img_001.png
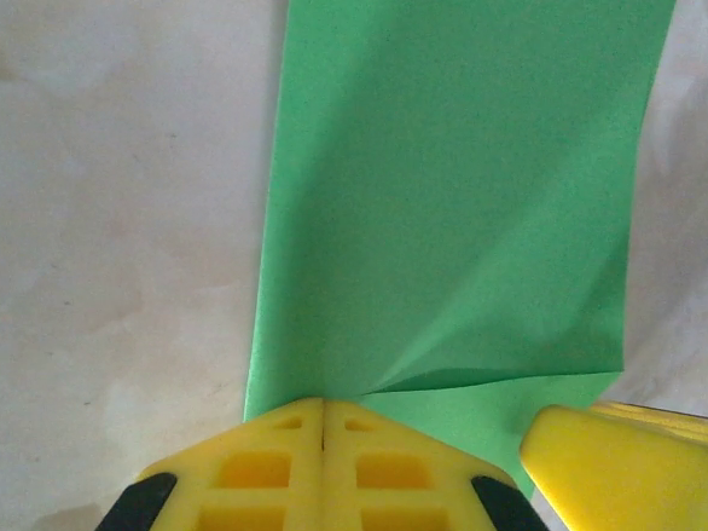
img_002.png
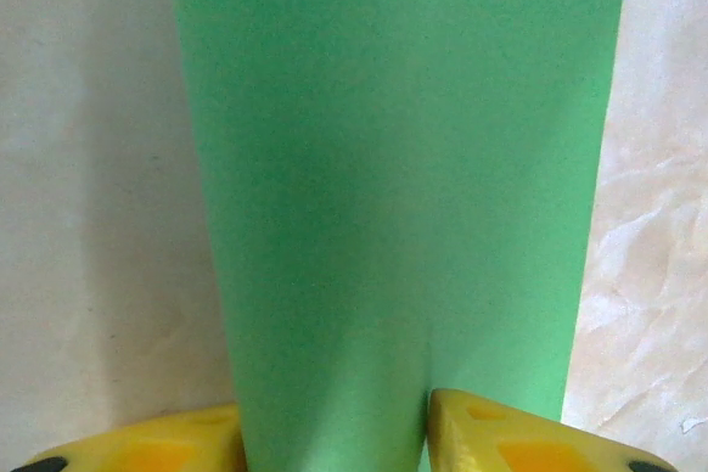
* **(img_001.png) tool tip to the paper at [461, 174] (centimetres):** 6
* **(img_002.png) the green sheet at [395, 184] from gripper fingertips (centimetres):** 5
